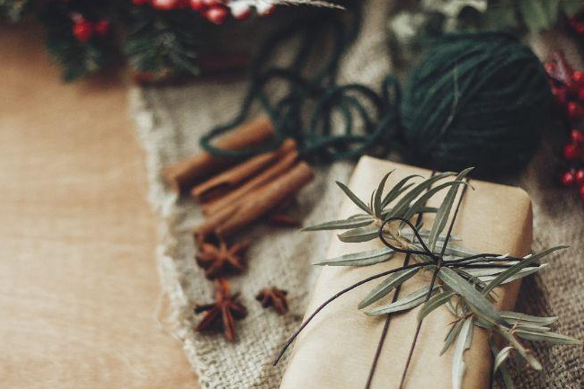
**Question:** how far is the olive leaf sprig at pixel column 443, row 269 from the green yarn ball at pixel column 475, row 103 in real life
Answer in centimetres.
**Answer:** Approx. 9.0 cm.

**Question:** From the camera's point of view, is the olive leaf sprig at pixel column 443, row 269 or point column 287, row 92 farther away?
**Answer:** Point column 287, row 92.

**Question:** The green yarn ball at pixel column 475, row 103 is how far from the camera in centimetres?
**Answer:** Approx. 42.7 cm.

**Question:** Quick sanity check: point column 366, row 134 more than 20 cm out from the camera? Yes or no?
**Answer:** Yes.

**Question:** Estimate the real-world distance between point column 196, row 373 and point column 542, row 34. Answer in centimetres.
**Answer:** Approx. 24.9 cm.

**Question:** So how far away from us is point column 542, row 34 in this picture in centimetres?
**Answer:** Approx. 48.0 cm.

